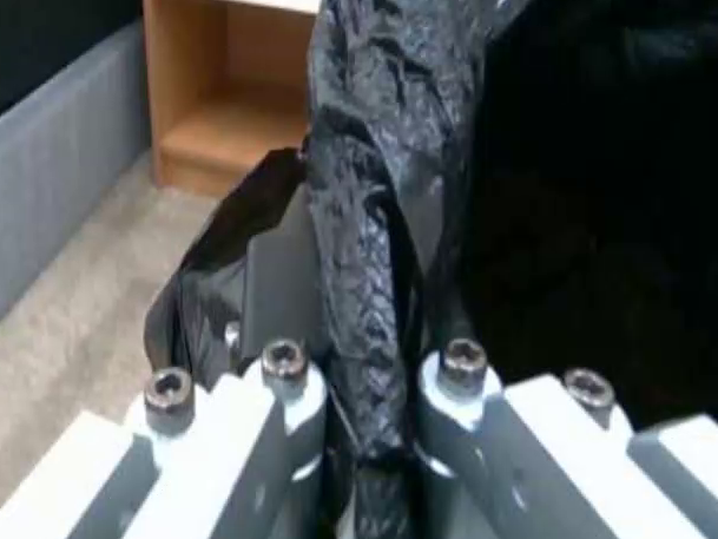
If I'm looking through this camera, how far away is the point at 125,186? A rough figure will do. Reply in plain English.
The point at 125,186 sits 98 centimeters from the camera.
Identify the one closer to the camera: the point at 419,25 or the point at 203,71. Reply in plain English.
Checking the point at 419,25 against the point at 203,71, the one with less depth is the point at 419,25.
The point at 132,374 further away than the point at 639,10? True or false?
true
Tell me how far into the scene the point at 120,302 sits, measured from the camera. A rough figure will do. Reply in plain English.
Looking through the camera, the point at 120,302 is about 79 centimeters away.
Give the 3D distance separating the point at 153,158 and the point at 419,25. A rough figure will do. Reply in plain English.
The 3D distance between the point at 153,158 and the point at 419,25 comes to 104 centimeters.
What distance separates the point at 153,158 from the camera? A rough figure will do. Reply in plain English.
The depth at the point at 153,158 is 105 centimeters.
